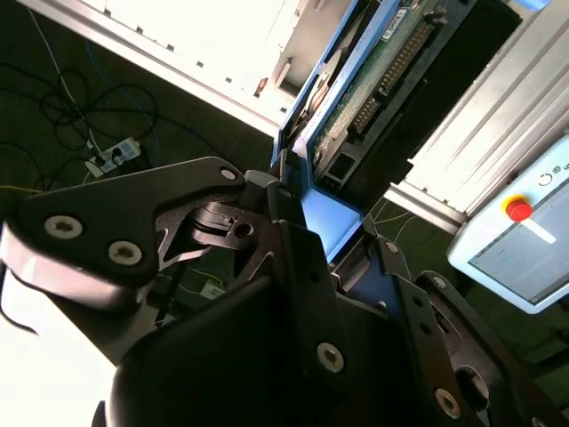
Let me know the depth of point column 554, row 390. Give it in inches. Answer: Maybe 78.9 in.
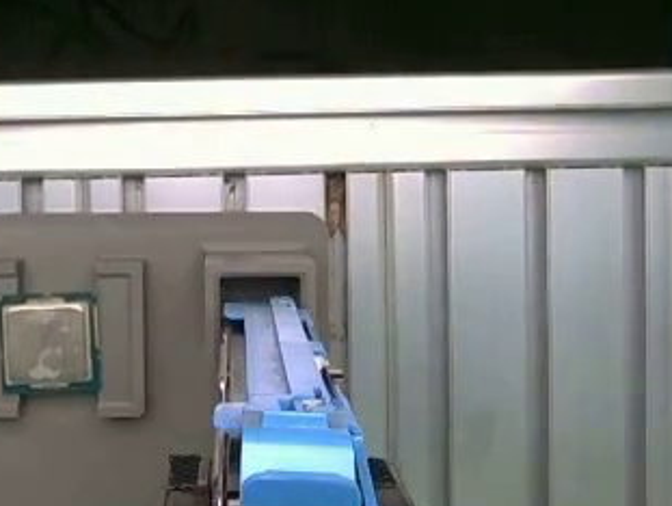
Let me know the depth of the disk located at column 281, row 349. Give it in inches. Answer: Maybe 7.7 in.
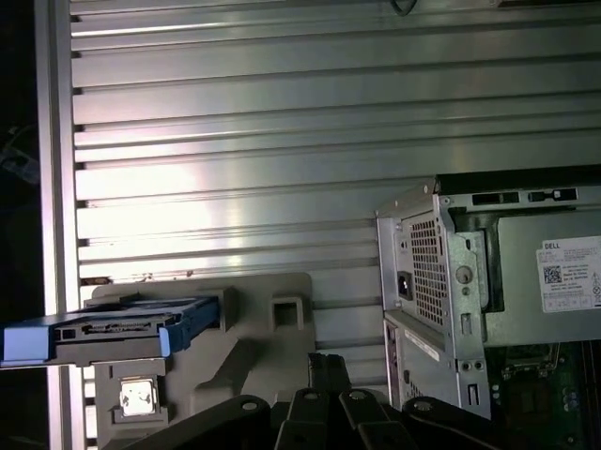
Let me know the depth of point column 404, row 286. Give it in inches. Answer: Maybe 13.2 in.
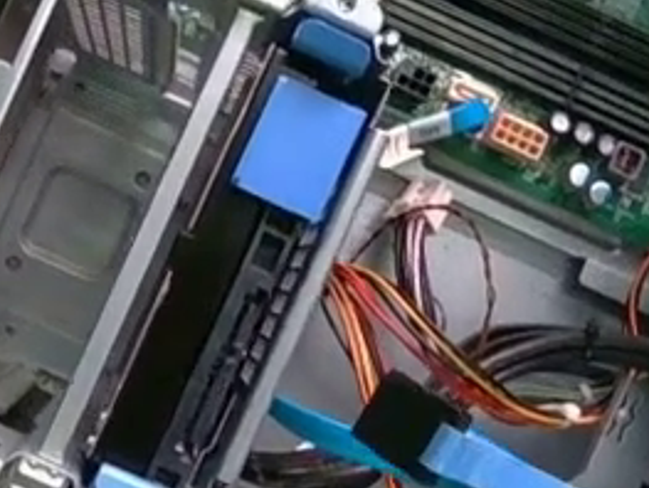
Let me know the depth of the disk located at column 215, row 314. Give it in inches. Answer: Maybe 8.5 in.
